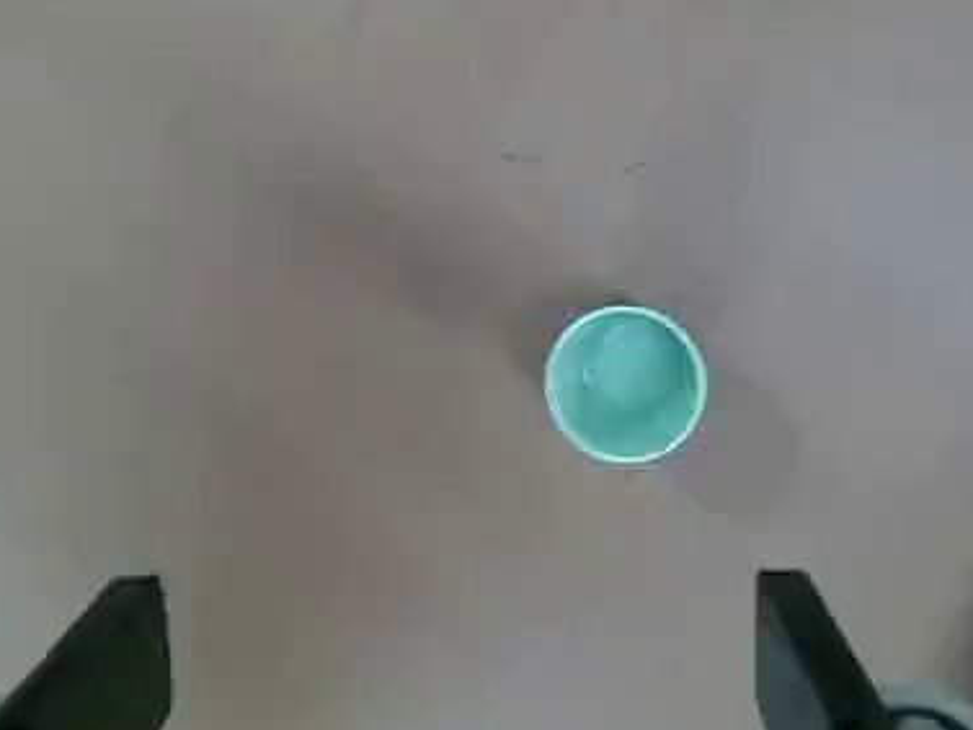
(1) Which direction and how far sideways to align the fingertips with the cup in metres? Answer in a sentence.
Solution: In the left-right direction, the cup is displaced from the claw by 0.061 m to the right.
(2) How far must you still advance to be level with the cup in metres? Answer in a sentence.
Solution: In the gripper's forward direction, the gap from the tips to the cup measures 0.399 m.
